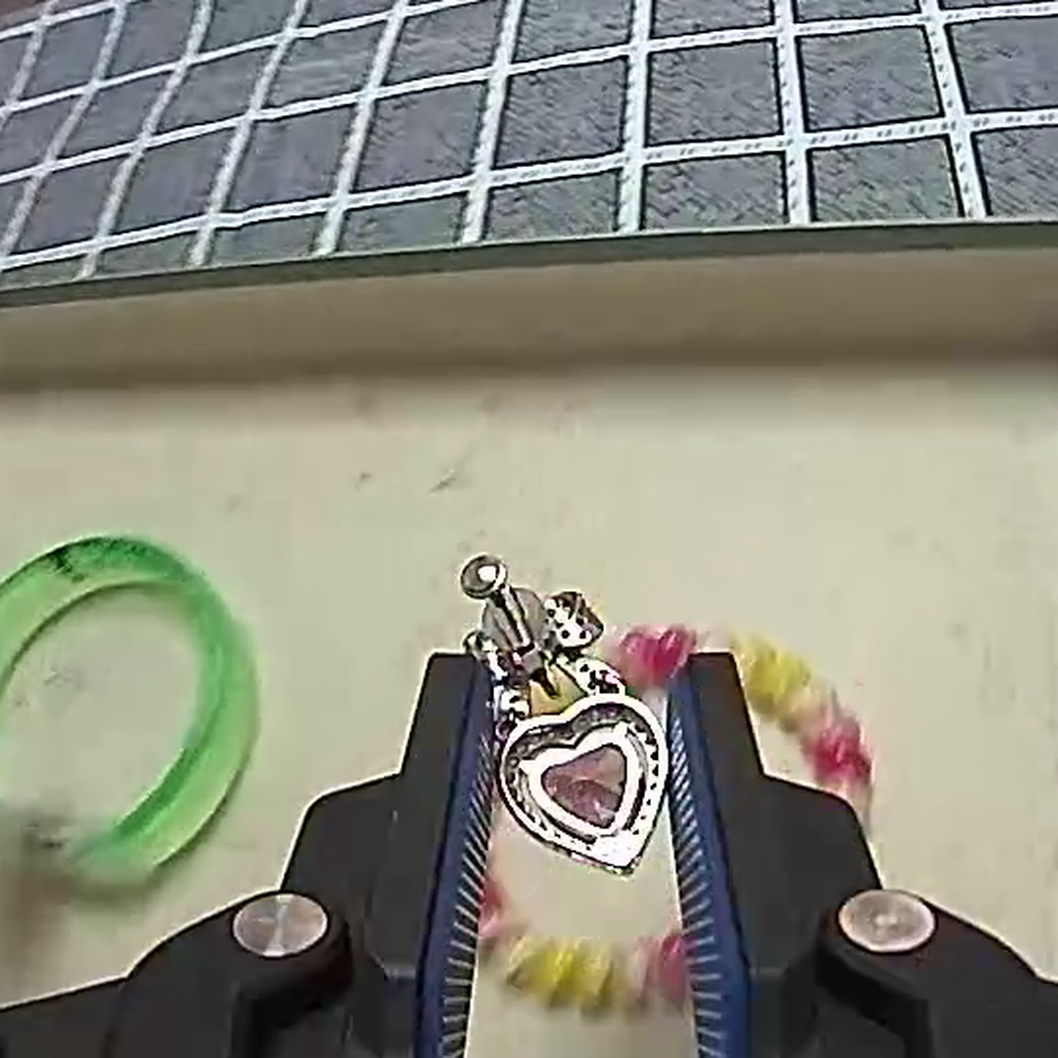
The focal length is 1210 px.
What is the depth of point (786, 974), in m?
0.07
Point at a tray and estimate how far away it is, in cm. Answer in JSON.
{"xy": [870, 447], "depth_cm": 22.3}
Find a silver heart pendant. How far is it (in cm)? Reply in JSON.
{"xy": [586, 774], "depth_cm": 12.0}
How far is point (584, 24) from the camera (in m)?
0.33
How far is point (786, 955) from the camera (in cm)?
7.7
